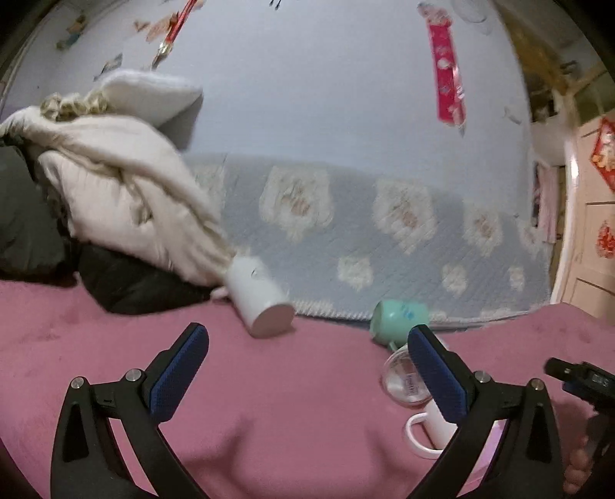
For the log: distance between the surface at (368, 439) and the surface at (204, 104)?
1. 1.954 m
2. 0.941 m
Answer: 2
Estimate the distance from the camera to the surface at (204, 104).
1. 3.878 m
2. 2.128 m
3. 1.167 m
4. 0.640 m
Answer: 4
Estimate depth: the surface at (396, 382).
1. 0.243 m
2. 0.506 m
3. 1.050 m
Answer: 1
